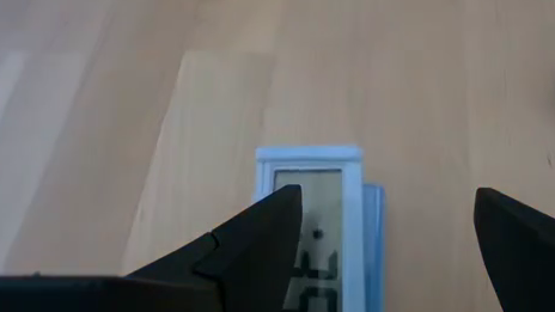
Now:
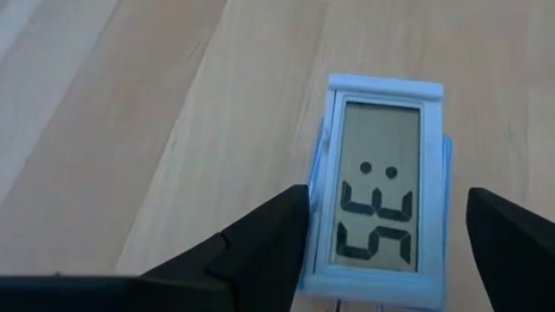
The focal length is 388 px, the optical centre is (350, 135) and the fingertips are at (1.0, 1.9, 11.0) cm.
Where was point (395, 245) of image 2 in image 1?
[323, 303]
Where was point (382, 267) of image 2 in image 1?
out of view
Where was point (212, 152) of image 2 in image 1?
[177, 216]
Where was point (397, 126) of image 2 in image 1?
[322, 187]
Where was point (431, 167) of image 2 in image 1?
[352, 226]
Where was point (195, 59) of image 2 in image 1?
[156, 124]
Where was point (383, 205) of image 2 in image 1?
[311, 266]
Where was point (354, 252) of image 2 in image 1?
out of view
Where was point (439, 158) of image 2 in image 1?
[359, 216]
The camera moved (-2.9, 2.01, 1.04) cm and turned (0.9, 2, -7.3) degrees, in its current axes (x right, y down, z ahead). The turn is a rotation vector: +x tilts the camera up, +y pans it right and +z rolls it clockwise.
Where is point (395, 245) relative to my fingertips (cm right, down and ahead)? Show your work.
Match in image 1: (323, 303)
Lens distortion: small
Without the rotation = (323, 303) rotated by (-0.9, -2, 7.3) degrees = (287, 305)
Parallax in x = 287 - 395 = -108 px
Pixels from centre = 287 - 350 = -63 px
Depth = (focal length × move right - pixels from centre × move ahead) / parallax = (388 × (-2.9) - (-63) × 1.04) / (-108) = (-1125.2 - (-65.52)) / (-108) = -1059.68 / (-108) = 9.8 cm
Right of the camera = (x - centre x) × depth / focal length = (395 - 350) × 9.8 / 388 = 1.1 cm
Down from the camera = (y - centre y) × depth / focal length = (245 - 135) × 9.8 / 388 = 2.8 cm
Offset = (right, down, depth) - fingertips = (1.1, 2.8, 9.8) - (1.0, 1.9, 11.0) = (0.1, 0.9, -1.2) cm
Is that point where the fingertips would close? yes
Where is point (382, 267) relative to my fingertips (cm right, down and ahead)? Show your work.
Match in image 1: out of view, so can't triangulate
Depth ≈ 9.6 cm
Right of the camera = (x - centre x) × depth / focal length = (382 - 350) × 9.6 / 388 = 0.8 cm
Down from the camera = (y - centre y) × depth / focal length = (267 - 135) × 9.6 / 388 = 3.3 cm
Offset = (right, down, depth) - fingertips = (0.8, 3.3, 9.6) - (1.0, 1.9, 11.0) = (-0.2, 1.4, -1.4) cm
Is that point where the fingertips would close? yes
